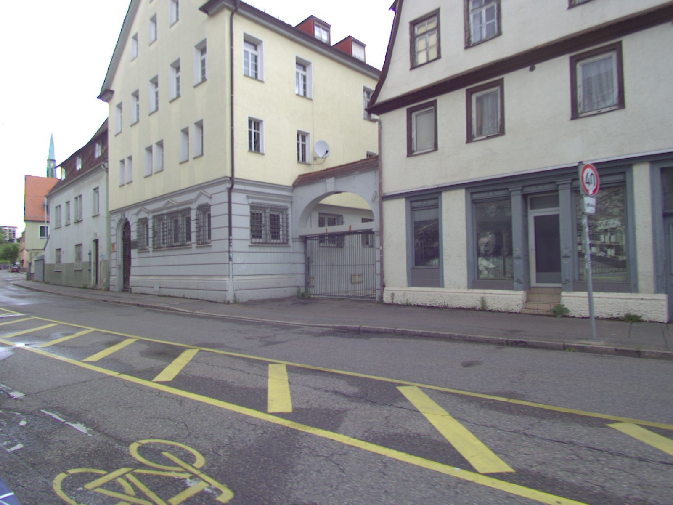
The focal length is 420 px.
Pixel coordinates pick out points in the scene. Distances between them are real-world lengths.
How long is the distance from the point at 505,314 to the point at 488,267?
57.3 inches

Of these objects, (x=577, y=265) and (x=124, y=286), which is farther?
(x=124, y=286)

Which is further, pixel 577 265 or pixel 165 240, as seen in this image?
pixel 165 240

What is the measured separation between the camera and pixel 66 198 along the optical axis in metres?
29.6

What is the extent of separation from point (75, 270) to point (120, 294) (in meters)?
8.56

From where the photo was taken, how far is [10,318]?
12246mm

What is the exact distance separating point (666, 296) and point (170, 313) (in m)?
13.7

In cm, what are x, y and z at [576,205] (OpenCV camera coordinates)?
(595, -114, 1095)

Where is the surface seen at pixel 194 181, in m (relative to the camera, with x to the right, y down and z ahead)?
(-5.79, -2.80, 16.63)

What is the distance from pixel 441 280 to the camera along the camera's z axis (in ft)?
43.1

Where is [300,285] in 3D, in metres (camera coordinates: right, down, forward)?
(-1.52, 1.31, 17.39)

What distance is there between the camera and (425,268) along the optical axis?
13626mm

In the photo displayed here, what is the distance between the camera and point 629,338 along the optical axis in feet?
26.9

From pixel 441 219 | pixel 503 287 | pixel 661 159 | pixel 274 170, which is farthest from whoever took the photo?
pixel 274 170

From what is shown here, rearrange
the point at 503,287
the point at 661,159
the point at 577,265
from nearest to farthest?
the point at 661,159 < the point at 577,265 < the point at 503,287

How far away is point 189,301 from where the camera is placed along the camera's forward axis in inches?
655

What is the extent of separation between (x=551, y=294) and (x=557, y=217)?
78.2 inches

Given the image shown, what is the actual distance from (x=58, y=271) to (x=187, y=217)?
20.8 m

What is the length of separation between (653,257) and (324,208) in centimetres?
1206

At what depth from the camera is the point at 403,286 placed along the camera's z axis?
13.9 meters

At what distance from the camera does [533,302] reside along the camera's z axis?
11.7 metres

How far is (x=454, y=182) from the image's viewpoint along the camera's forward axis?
12.9 metres

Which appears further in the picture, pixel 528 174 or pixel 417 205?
pixel 417 205
